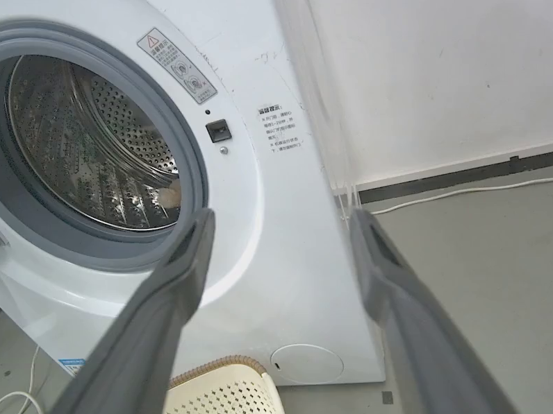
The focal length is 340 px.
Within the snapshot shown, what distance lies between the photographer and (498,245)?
717mm

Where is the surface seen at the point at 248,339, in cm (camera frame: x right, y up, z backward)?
(-4.4, -20.1, -52.0)

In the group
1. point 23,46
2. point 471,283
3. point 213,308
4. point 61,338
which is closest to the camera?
point 23,46

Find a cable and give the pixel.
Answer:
[525, 184]

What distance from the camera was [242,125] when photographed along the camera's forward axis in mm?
346

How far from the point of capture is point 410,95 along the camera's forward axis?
2.630 ft

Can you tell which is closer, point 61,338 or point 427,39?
point 61,338

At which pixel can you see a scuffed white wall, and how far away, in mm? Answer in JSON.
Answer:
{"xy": [490, 57], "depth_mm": 732}

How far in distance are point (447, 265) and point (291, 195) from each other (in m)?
0.52

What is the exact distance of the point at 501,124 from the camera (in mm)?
807

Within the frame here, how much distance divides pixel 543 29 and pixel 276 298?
30.83 inches

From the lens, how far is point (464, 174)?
88.0 centimetres

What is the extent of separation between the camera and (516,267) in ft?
2.16

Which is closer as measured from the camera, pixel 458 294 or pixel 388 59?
pixel 458 294

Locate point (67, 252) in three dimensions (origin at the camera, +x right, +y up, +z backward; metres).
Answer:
(-0.314, -0.068, -0.502)

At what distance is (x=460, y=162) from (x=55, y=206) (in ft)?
2.96

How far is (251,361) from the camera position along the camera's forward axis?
0.49 m

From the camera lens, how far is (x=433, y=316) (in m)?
0.07

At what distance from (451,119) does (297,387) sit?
0.69 metres
